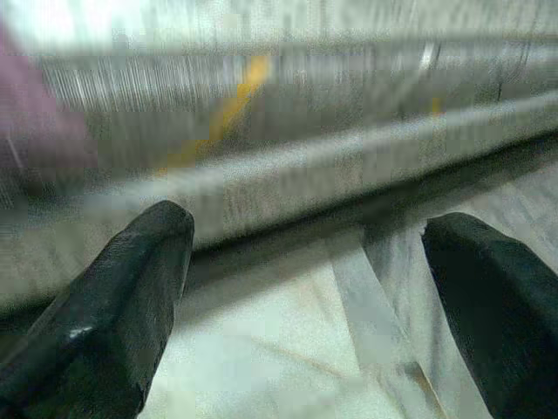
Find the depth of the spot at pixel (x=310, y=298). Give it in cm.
Somewhere near 65.2 cm.
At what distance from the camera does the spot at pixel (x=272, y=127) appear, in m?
It's roughly 0.228 m from the lens.
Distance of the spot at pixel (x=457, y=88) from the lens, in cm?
About 32.4 cm.
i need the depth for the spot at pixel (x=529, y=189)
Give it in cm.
99.1 cm, roughly.
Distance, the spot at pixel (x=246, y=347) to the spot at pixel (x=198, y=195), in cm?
Just about 40.2 cm.
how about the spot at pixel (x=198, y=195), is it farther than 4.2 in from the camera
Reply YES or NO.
YES
